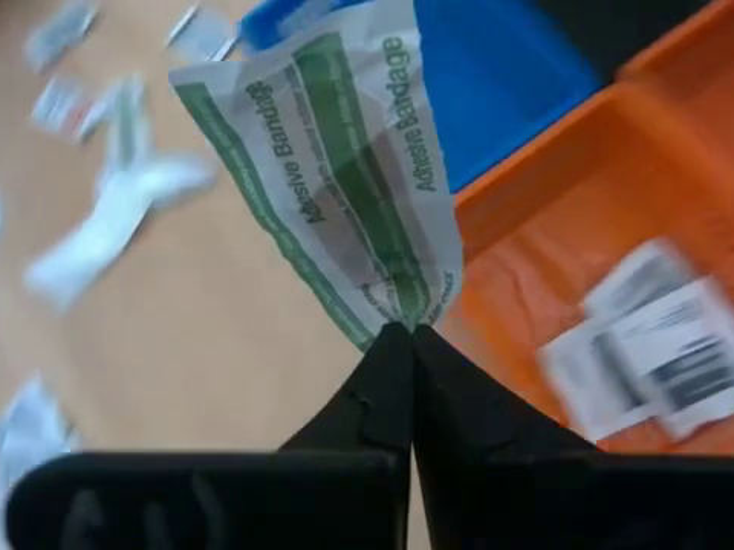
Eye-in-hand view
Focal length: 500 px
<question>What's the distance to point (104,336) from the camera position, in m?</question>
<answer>Approximately 0.302 meters.</answer>
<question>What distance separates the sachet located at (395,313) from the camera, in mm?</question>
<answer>Depth: 109 millimeters.</answer>
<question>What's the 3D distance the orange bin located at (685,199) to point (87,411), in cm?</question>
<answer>Estimated: 33.2 centimeters.</answer>
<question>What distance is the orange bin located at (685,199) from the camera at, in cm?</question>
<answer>Looks like 20.7 centimeters.</answer>
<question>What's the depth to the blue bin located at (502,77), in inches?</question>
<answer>About 10.4 inches.</answer>
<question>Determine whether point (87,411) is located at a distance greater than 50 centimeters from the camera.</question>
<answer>No.</answer>
